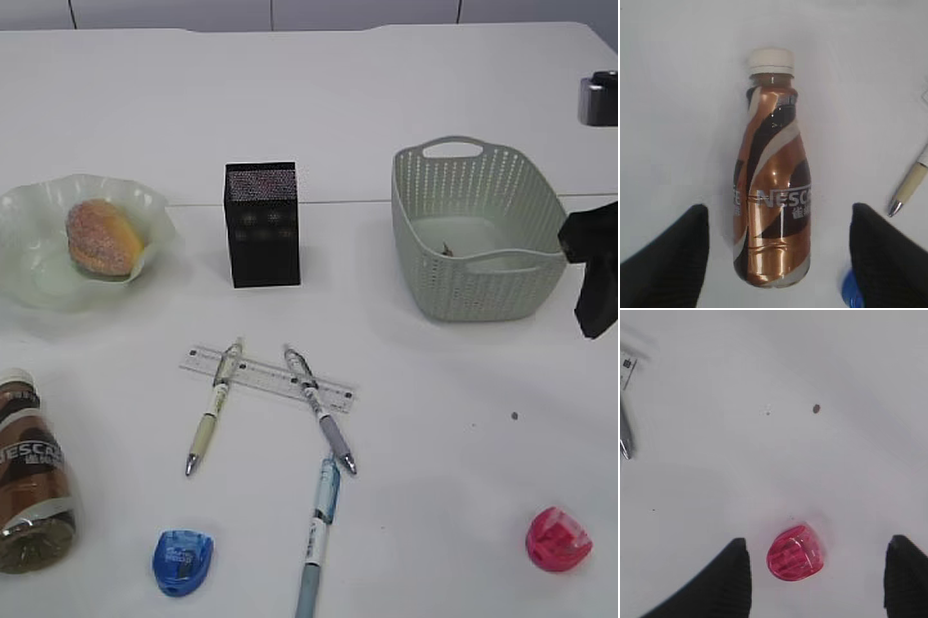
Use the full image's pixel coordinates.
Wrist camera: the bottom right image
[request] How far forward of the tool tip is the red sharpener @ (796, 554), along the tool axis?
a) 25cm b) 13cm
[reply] b
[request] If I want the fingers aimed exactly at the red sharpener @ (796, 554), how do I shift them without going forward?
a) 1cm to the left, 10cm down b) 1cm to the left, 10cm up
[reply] a
